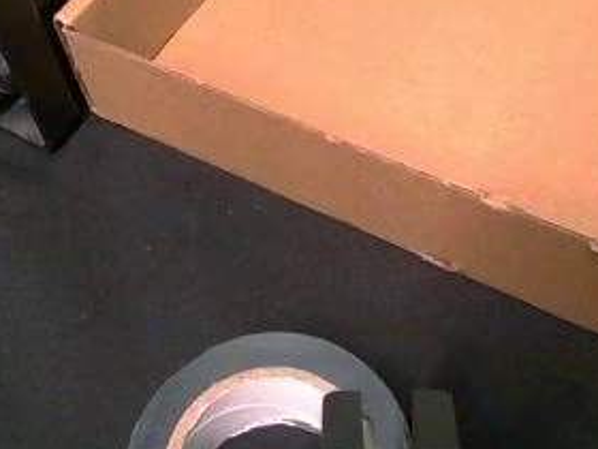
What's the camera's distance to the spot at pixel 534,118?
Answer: ~24.9 cm
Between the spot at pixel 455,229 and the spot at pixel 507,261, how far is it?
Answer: ~1.5 cm
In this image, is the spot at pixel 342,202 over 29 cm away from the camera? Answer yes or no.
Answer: no
